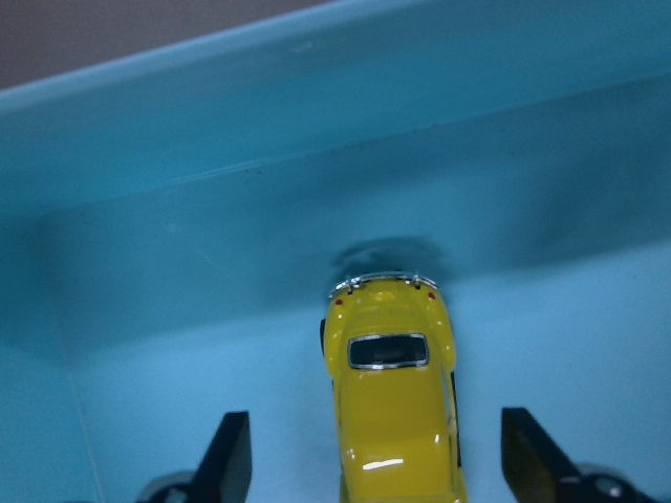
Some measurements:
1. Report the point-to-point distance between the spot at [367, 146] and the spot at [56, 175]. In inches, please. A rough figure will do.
4 in
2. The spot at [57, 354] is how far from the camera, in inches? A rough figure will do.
8 in
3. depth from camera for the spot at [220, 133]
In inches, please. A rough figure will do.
5 in
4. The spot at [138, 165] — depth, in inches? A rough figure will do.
6 in
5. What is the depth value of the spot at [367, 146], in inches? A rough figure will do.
7 in
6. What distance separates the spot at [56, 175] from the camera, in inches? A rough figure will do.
6 in
